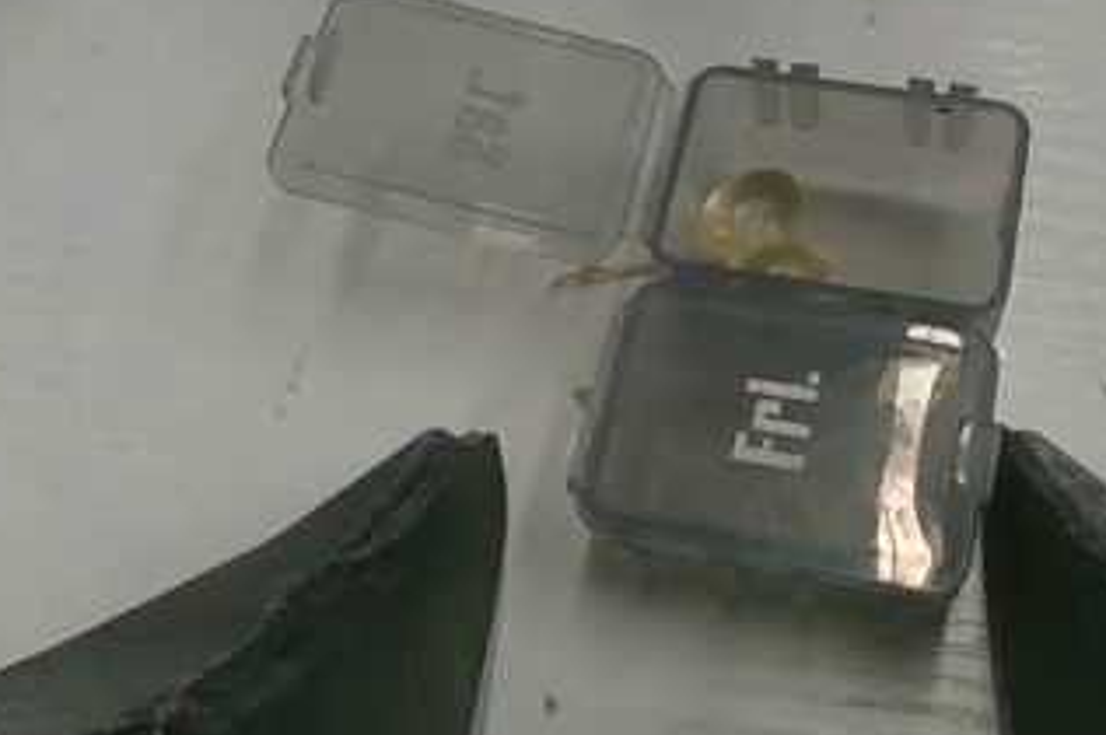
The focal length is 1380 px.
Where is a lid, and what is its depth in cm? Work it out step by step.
Position in the image: (435, 113)
Endpoints: (290, 76), (639, 165)
Span in the image = √((639 - 290)² + (165 - 76)²) = 360 px
True span ≈ 3.9 cm
Distance = focal length × true span / span in the image = 1380 × 3.9 / 360 = 14.9 cm
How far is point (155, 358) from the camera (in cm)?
16.8
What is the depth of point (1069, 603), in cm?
10.8
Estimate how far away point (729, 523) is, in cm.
13.1
